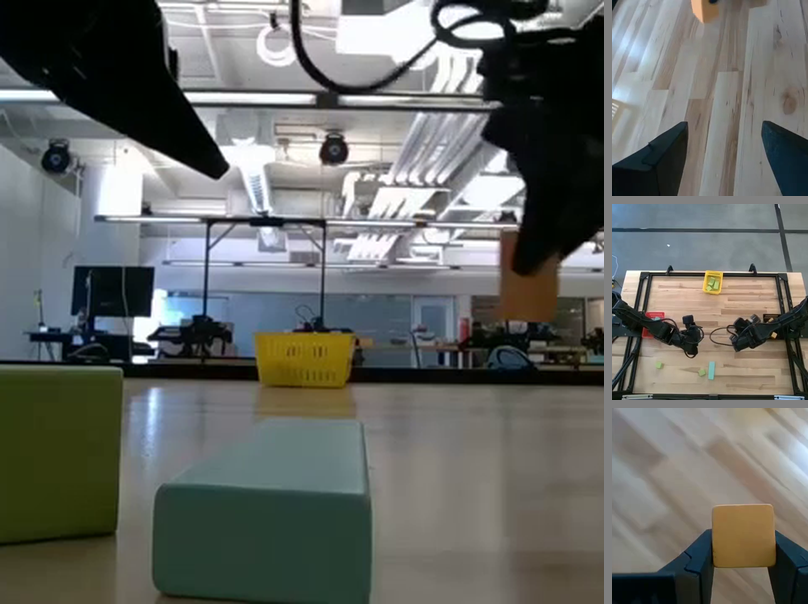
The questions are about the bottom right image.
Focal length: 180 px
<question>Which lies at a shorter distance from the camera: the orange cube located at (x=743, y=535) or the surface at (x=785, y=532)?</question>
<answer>the orange cube located at (x=743, y=535)</answer>
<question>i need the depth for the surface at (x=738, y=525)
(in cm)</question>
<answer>around 8.4 cm</answer>
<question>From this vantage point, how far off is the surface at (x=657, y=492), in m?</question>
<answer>around 0.207 m</answer>
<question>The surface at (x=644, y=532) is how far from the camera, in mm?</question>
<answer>around 191 mm</answer>
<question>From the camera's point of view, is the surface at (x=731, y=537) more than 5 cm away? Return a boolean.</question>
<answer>true</answer>
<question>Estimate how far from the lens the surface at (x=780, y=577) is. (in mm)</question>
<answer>around 75 mm</answer>
